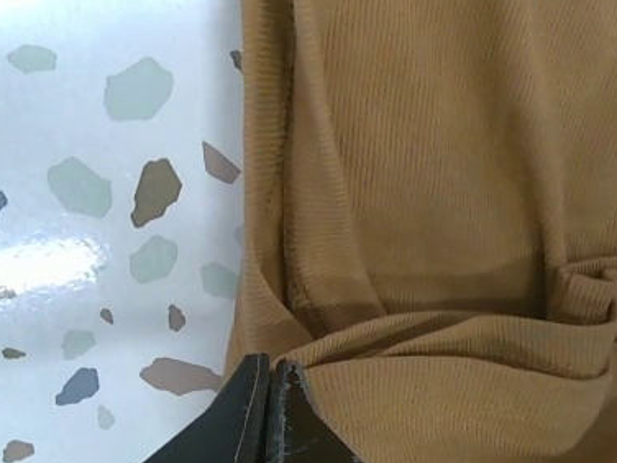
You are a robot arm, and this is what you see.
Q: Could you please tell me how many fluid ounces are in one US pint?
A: 16 fluid ounces
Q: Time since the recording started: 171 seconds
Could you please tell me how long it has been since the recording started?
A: 171 seconds
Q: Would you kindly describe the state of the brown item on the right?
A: Rumpled, with folds
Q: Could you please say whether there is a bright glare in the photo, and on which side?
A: Yes, on the left side
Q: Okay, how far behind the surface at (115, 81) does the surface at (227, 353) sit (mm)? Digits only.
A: 28
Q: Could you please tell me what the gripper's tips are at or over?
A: A brown ribbed cloth
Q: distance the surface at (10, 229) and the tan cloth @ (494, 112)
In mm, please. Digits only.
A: 140
